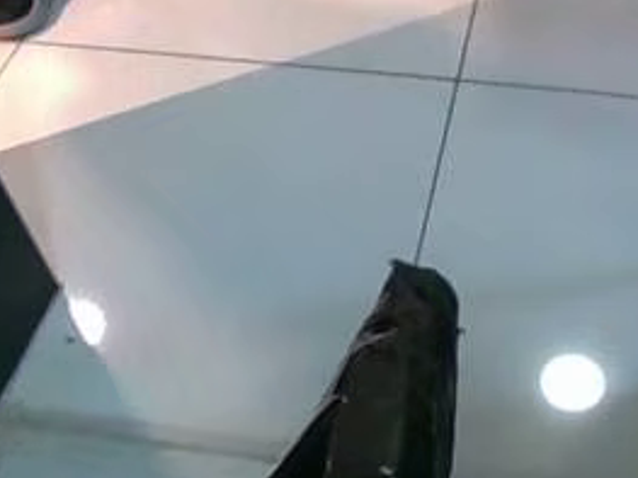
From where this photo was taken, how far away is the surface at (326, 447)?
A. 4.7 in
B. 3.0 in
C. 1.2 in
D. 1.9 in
B.
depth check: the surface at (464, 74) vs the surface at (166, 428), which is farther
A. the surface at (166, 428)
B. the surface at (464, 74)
B.
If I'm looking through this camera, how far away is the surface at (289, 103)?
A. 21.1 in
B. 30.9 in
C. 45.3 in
C.
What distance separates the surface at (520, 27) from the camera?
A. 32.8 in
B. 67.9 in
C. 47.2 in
C.
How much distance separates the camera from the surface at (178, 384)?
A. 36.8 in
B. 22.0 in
A.
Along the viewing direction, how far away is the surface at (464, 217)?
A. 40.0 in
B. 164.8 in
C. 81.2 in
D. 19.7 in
A.
